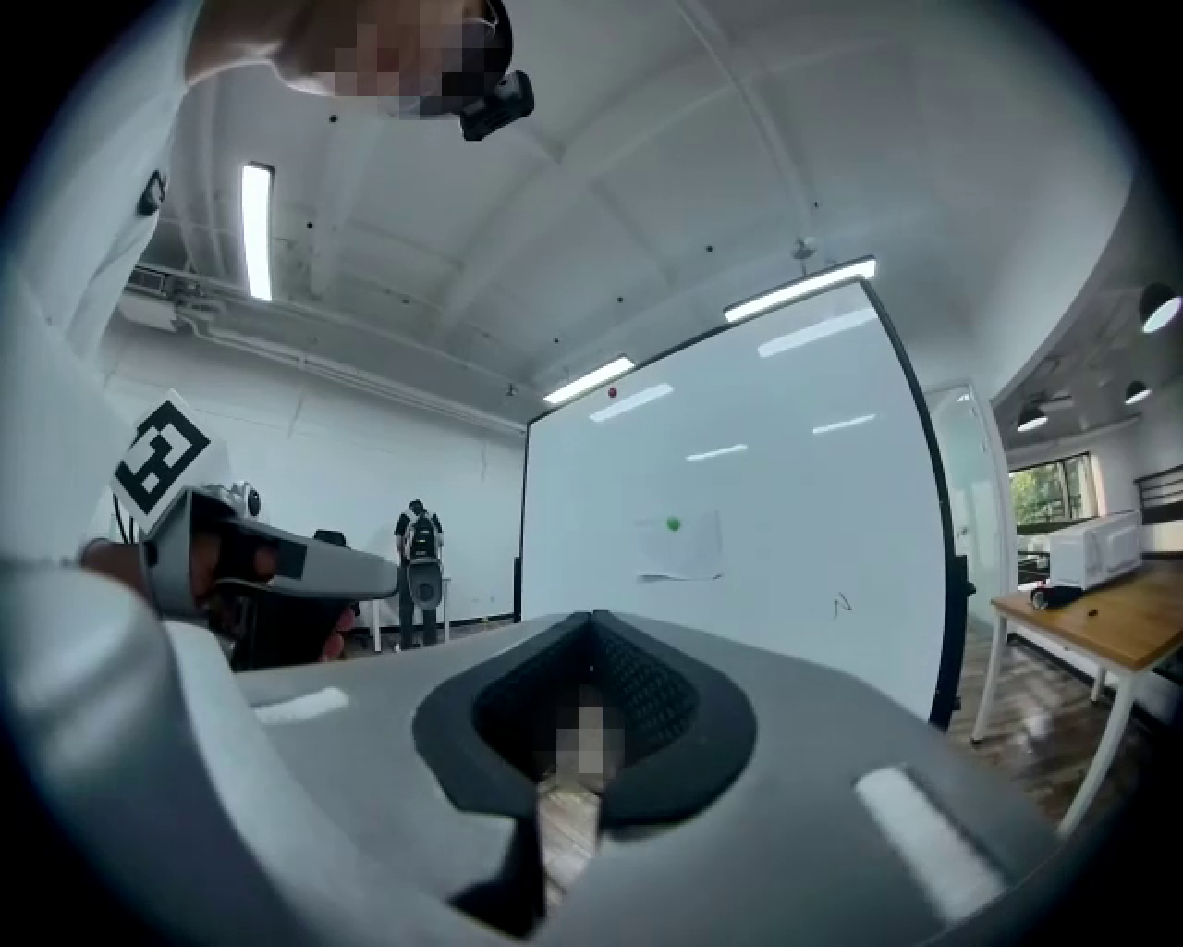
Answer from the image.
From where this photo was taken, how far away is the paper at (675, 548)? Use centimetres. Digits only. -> 60.1
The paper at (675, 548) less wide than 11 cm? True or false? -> False
